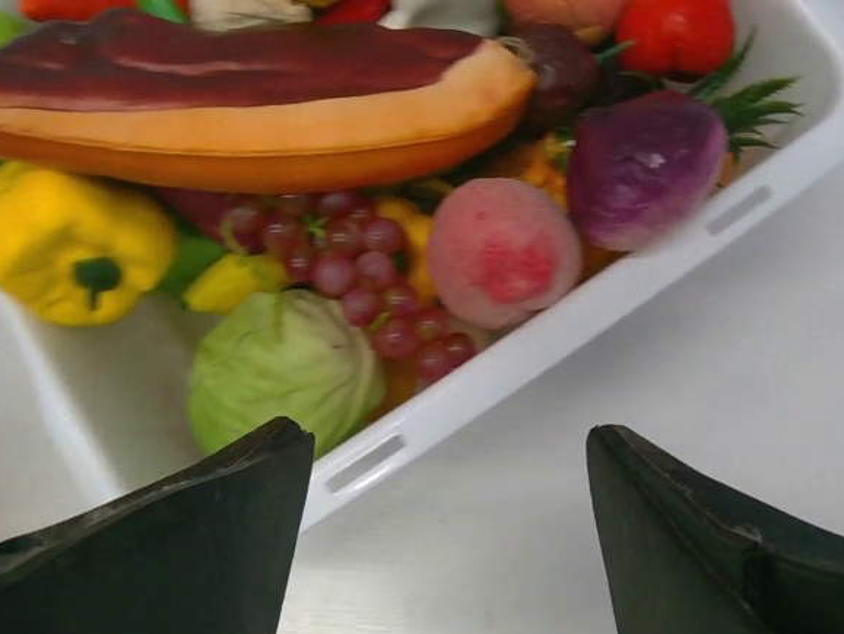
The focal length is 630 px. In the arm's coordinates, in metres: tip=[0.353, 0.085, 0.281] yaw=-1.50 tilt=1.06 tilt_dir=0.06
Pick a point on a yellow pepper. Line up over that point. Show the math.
Yellow pepper: pixel (76, 237)
Where the gripper would land: (446, 443)
Error right in the image ≈ -0.159 m
Error up in the image ≈ 0.086 m
Image right, in the arm's axes = (cos(yaw), sin(yaw)) = (cos(-1.50), sin(-1.50)) = (0.071, -0.997)
Image up, in the arm's axes = (-sin(yaw), cos(yaw)) = (0.997, 0.071)
Move = error right × image right + error up × image up = -0.159 × (0.071, -0.997) + 0.086 × (0.997, 0.071) = (0.074, 0.165) m
New position = tip + move = (0.353, 0.085) + (0.074, 0.165) = (0.427, 0.250) m
Length of the move = √(0.074² + 0.165²) = 0.181 m
Already lined up (within 0.02 m)? 0.181 ≥ 0.02, so no
